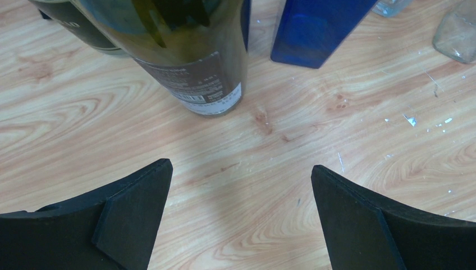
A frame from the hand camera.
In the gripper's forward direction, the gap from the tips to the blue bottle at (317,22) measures 4.2 inches.
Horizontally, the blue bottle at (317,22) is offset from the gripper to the right.
